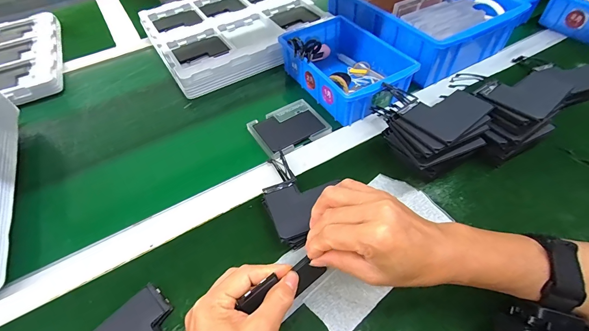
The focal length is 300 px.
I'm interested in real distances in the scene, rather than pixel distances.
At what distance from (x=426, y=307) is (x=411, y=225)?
4.41 inches

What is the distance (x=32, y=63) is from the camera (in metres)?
0.550

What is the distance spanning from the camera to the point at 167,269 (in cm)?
32.0

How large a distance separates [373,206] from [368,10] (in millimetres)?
408

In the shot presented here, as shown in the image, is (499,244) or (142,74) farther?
(142,74)

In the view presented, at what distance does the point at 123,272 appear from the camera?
12.65 inches

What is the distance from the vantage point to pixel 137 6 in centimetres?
72.6

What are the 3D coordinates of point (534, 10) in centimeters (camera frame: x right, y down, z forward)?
(46.6, -30.0, 58.4)

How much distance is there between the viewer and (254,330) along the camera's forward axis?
0.695 feet

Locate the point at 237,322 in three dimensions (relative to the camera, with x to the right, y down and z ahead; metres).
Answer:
(-0.041, 0.115, 0.219)

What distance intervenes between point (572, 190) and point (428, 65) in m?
0.245

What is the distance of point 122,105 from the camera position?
0.489 m

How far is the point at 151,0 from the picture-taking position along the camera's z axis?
738 millimetres

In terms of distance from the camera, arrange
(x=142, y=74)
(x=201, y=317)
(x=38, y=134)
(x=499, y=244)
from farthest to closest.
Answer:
(x=142, y=74)
(x=38, y=134)
(x=499, y=244)
(x=201, y=317)

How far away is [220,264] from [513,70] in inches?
22.32

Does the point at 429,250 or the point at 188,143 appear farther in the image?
the point at 188,143

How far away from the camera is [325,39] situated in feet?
1.766

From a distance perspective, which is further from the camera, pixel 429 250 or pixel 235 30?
pixel 235 30

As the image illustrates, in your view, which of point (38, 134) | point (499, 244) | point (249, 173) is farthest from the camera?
point (38, 134)

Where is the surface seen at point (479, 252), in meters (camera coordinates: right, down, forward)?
(0.146, 0.069, 0.237)

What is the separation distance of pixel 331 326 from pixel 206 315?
12.3 centimetres

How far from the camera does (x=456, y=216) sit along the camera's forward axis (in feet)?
1.139

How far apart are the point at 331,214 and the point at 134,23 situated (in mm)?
662
